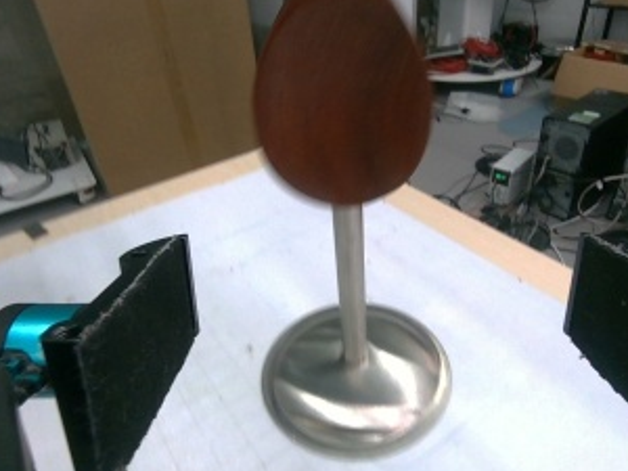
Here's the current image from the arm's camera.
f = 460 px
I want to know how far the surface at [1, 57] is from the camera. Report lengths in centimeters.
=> About 226.1 cm
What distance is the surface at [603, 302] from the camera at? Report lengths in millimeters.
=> About 80 mm
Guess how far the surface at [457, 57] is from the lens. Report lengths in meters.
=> About 2.943 m
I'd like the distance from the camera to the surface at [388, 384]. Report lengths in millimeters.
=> About 340 mm
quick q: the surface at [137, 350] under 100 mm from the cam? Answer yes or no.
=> Yes
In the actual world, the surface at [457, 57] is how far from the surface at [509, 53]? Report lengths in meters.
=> About 0.372 m
